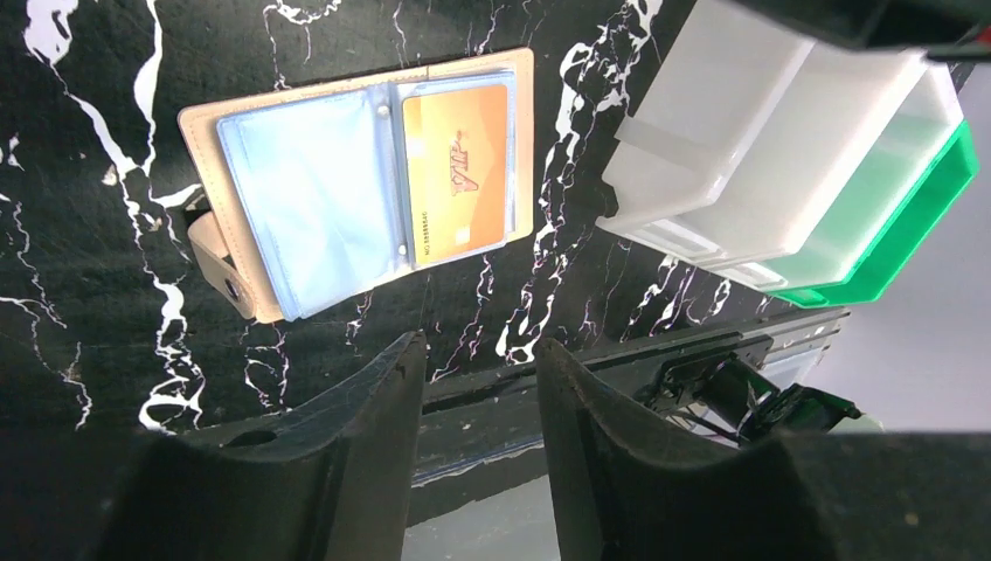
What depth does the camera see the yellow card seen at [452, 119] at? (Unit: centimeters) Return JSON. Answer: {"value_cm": 23.6}
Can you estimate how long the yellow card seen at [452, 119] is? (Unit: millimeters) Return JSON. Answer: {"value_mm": 85}
